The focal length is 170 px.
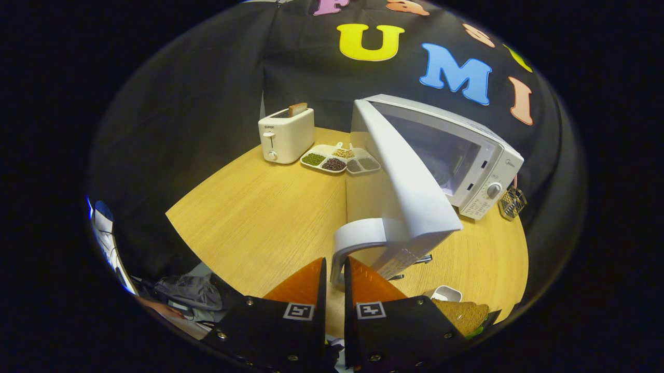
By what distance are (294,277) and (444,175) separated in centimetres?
50.7

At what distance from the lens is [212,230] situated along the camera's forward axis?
0.322m

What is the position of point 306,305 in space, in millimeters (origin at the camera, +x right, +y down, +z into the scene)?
(-16, 67, 68)

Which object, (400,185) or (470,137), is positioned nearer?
(400,185)

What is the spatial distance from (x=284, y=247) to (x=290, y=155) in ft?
1.103

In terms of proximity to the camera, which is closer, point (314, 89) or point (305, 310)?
point (305, 310)

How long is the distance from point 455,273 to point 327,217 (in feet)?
1.086

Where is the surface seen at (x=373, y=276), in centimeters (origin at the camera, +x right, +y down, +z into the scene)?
(2.6, 6.8, 10.5)

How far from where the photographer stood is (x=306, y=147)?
0.607 meters

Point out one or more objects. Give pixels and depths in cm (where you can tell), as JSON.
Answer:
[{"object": "small wire basket", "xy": [512, 202]}, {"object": "white toaster", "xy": [285, 135], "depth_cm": 46.1}, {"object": "small white dish", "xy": [447, 293], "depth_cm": 21.2}, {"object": "wooden tabletop", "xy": [259, 217], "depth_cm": 37.1}, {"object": "divided tray", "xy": [339, 159], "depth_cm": 55.8}, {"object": "microwave", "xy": [467, 166], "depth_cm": 32.6}]

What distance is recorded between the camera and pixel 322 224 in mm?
363

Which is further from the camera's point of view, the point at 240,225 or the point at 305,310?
the point at 240,225

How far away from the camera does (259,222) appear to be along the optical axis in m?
0.360

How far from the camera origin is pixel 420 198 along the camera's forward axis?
94mm

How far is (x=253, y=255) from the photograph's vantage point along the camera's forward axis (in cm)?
29.3

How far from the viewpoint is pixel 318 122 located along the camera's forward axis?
0.864m

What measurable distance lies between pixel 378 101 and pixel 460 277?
476mm

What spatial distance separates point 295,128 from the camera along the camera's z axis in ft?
1.567
